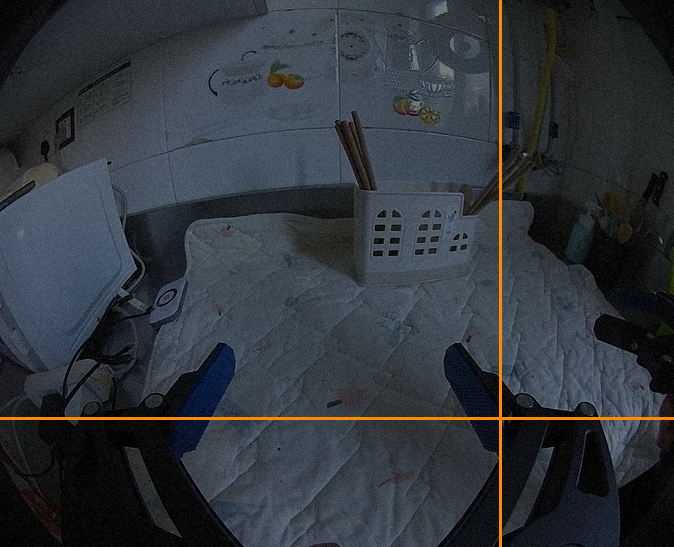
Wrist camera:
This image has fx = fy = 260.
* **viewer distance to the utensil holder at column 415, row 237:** 0.350m
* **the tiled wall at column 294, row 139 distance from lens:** 0.416m
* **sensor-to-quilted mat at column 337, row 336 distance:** 0.297m
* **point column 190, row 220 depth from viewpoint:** 0.442m
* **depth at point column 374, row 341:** 0.289m
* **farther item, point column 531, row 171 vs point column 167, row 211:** Point column 531, row 171
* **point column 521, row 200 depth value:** 0.506m
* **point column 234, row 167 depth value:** 0.423m
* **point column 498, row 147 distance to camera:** 0.462m
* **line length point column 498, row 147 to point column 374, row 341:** 0.519m
